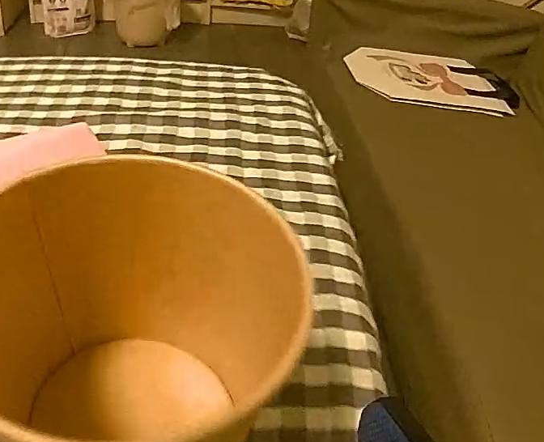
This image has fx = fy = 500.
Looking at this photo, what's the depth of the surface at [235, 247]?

about 5.4 inches

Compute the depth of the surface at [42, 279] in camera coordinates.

about 5.3 inches

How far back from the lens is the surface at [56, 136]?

about 7.8 inches

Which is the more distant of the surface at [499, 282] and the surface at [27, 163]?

the surface at [499, 282]

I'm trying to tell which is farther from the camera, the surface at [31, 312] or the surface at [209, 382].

the surface at [209, 382]

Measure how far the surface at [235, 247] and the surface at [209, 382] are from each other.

about 2.2 inches

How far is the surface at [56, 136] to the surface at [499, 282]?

about 21.4 inches

